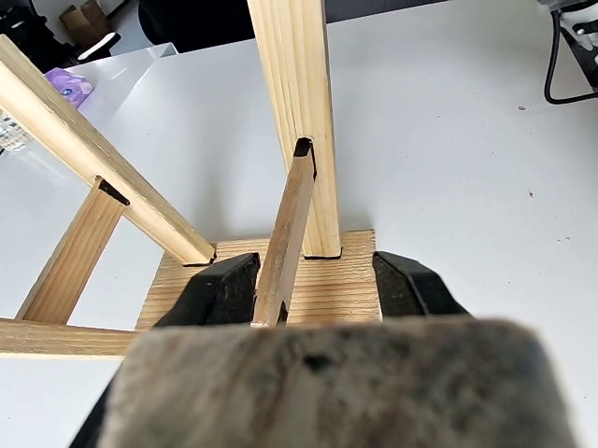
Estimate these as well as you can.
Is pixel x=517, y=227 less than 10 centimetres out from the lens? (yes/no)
No

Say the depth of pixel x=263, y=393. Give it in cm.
4.6 centimetres

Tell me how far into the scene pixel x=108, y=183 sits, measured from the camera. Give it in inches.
7.3 inches

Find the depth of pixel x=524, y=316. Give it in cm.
22.4 centimetres

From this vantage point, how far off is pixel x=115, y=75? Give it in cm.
60.7 centimetres

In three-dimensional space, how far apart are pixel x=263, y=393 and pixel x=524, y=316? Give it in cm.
25.3 centimetres

